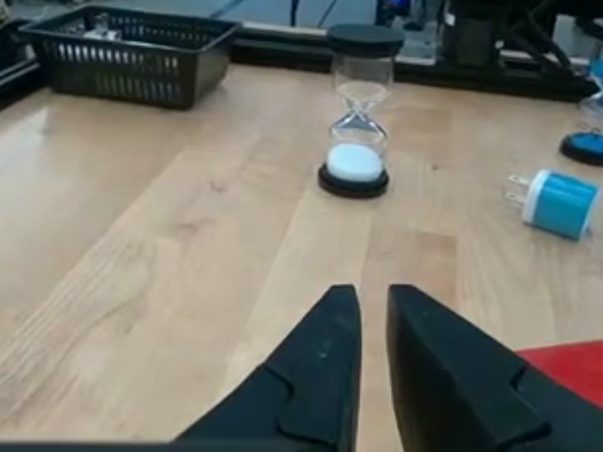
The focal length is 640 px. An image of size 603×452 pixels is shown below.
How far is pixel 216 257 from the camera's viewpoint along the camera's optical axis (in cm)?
33.5

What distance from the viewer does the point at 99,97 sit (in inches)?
20.71

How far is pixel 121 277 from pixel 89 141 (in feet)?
0.576

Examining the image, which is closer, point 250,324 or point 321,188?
point 250,324

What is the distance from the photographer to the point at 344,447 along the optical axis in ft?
0.225

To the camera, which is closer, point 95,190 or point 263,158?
point 95,190

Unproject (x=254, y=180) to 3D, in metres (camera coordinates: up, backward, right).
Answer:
(0.030, -0.413, -0.030)

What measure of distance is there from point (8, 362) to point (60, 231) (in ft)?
0.335

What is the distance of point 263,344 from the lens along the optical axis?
27.9 cm

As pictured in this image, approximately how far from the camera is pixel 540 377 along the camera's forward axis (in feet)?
0.237

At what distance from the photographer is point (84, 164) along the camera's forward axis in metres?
0.419

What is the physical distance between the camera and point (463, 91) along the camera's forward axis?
23.36 inches

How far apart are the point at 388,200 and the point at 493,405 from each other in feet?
1.111

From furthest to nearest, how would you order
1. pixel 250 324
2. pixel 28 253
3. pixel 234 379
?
1. pixel 28 253
2. pixel 250 324
3. pixel 234 379

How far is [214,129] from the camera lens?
48.5 cm

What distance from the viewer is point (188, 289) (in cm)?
31.0

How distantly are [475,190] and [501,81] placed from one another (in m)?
0.218

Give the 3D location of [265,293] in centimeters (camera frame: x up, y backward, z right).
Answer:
(-3.2, -31.0, -1.7)

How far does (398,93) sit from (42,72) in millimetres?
308

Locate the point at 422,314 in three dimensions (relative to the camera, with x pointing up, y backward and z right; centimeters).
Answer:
(-1.3, -9.3, 1.7)

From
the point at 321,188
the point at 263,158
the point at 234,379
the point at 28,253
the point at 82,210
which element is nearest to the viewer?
the point at 234,379

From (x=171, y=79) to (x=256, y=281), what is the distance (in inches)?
9.69

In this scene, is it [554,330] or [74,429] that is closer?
[74,429]
